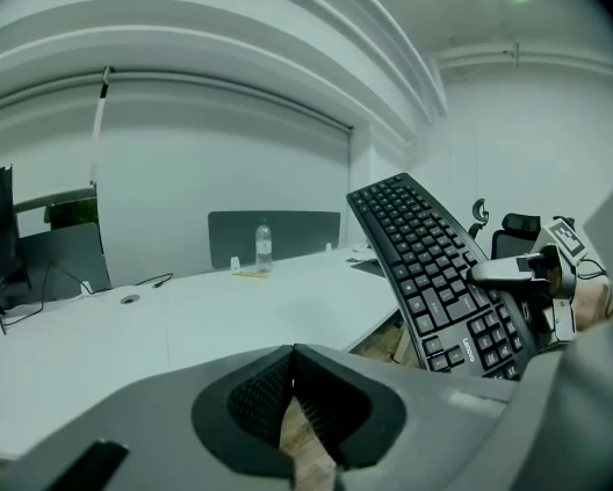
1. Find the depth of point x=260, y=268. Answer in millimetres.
693 mm
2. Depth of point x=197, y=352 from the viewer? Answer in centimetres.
26.5 cm
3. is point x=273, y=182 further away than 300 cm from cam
Nope
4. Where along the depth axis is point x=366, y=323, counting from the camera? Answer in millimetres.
396 mm
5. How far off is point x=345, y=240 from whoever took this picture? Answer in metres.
1.611 m
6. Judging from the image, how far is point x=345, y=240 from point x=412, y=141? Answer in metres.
1.576 m
